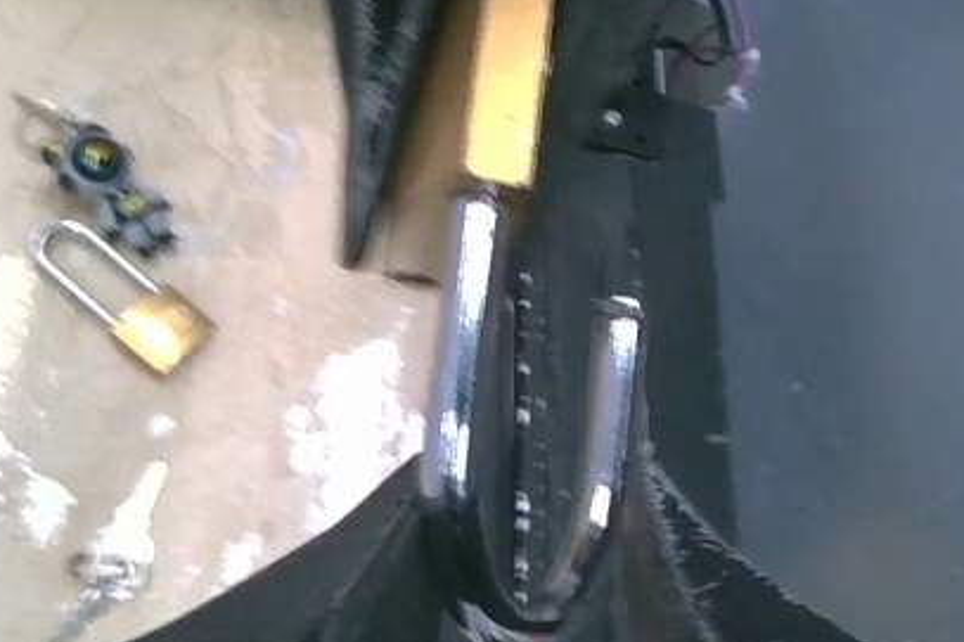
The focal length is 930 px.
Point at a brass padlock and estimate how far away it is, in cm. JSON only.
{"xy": [162, 328], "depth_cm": 35.6}
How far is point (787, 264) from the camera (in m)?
0.54
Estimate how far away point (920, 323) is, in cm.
56.8
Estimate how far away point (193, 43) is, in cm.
42.5
